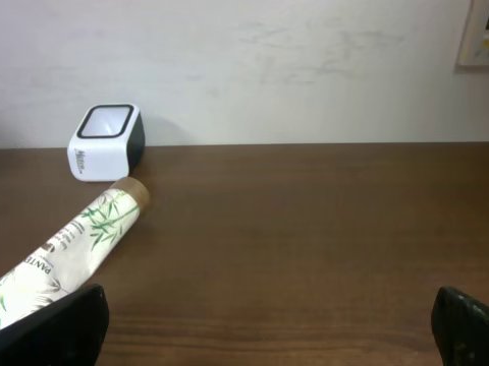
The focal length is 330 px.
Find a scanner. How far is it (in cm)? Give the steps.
Pixel: (105, 140)
Endpoints: (69, 142), (144, 142)
Apparent size = 144 - 69 = 75 px
Actual size ≈ 11.5 cm
Depth = focal length * actual size / apparent size = 330 * 11.5 / 75 = 50.6 cm
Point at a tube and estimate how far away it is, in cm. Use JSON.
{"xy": [47, 259], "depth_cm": 29.0}
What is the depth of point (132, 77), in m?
0.574
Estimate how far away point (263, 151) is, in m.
0.605
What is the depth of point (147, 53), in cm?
55.4
